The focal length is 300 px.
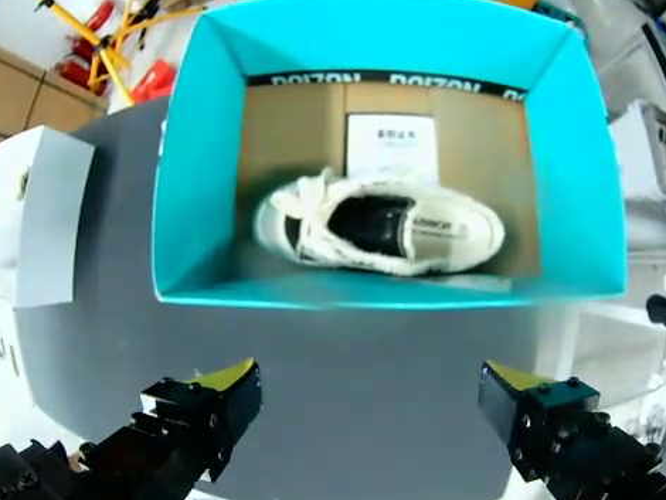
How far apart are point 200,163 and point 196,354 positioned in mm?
254

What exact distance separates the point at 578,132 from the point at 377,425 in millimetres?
424

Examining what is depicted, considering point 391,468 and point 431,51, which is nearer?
point 431,51

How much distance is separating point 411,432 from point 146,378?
1.344 ft

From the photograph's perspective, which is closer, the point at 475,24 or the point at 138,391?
the point at 475,24

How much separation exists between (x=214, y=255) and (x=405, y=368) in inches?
10.14

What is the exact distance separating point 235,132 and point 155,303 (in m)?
0.264

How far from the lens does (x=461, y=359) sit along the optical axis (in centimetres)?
32.7

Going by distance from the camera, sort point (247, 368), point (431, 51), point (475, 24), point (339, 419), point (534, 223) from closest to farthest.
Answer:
1. point (247, 368)
2. point (475, 24)
3. point (431, 51)
4. point (534, 223)
5. point (339, 419)

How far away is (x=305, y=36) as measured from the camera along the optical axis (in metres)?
0.268

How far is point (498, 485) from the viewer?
1.018 feet

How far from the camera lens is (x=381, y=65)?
30.9 cm

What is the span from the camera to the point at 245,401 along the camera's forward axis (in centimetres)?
10.0

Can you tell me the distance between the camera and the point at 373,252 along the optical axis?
0.879 feet

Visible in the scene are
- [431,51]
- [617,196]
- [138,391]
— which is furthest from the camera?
[138,391]

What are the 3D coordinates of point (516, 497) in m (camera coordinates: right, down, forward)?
(0.300, 0.433, 0.309)

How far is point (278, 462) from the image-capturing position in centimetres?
35.2

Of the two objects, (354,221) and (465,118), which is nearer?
(354,221)

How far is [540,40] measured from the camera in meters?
0.207

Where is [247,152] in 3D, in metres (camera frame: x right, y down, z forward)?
(-0.112, -0.125, 0.362)

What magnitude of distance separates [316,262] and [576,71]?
351mm

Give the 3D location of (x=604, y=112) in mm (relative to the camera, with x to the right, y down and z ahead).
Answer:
(246, -136, 171)

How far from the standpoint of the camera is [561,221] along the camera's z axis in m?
0.265
